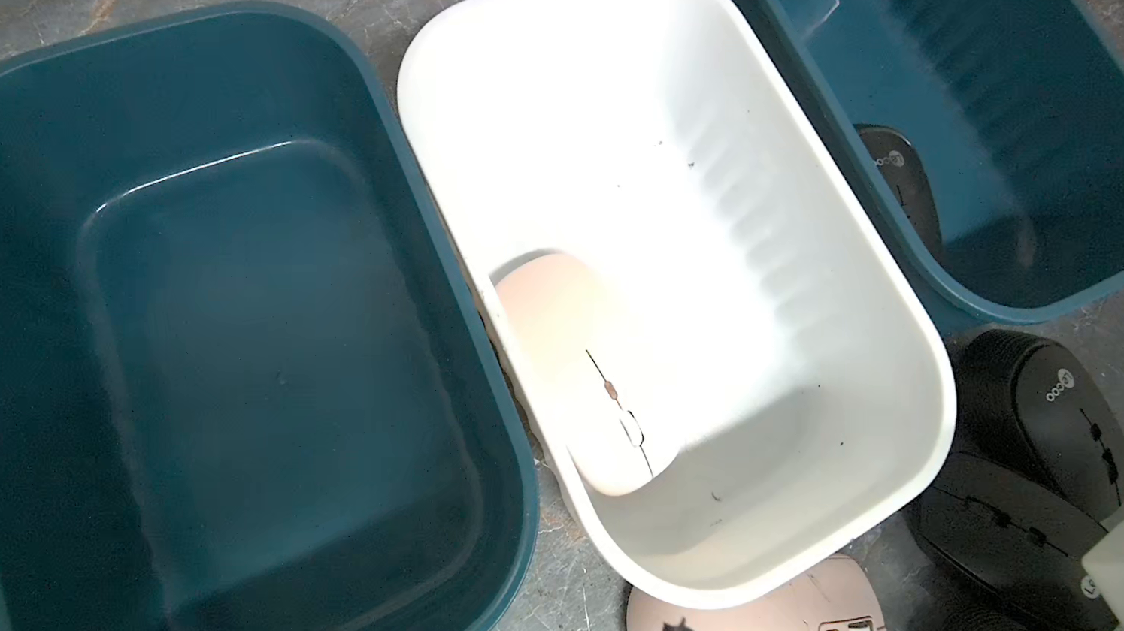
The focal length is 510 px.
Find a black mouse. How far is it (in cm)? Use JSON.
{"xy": [997, 526], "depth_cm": 23.0}
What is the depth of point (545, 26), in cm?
23.5
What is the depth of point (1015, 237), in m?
0.284
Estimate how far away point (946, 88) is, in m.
0.300
